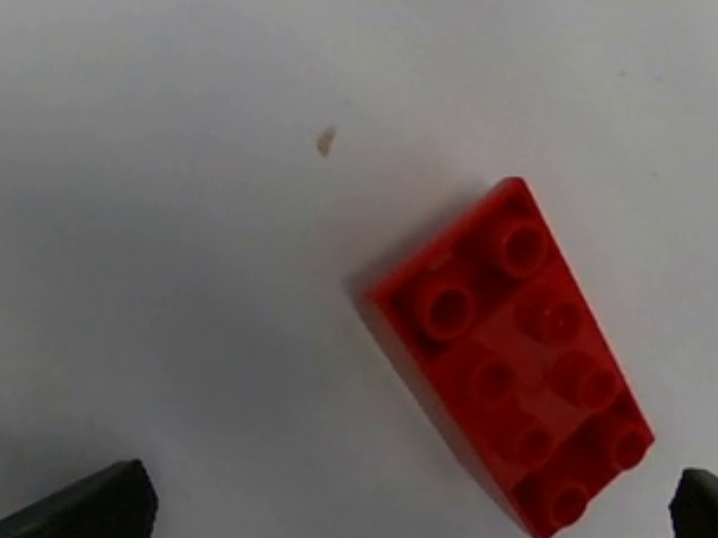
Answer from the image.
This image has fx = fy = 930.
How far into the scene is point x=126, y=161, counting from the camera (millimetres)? Somewhere near 140 mm.
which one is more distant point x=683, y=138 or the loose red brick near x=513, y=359 That's point x=683, y=138.
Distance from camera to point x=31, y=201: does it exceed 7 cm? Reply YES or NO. YES
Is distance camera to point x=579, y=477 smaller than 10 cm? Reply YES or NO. NO
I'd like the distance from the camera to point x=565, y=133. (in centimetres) The depth is 17.0 cm.
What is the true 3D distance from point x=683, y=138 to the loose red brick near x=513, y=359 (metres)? Around 0.063 m.
